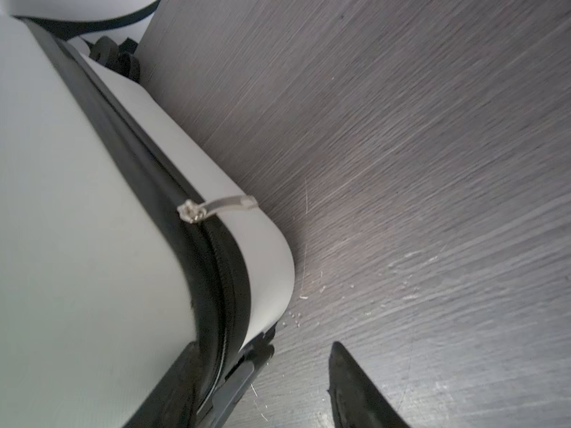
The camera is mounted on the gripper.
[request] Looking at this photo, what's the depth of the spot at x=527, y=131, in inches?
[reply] 5.6
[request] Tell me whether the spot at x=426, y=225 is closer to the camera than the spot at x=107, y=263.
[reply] no
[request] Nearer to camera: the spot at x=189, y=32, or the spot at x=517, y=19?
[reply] spot at x=517, y=19
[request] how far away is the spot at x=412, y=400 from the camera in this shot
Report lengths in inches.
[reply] 6.6
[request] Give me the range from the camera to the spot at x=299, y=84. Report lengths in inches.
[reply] 8.2
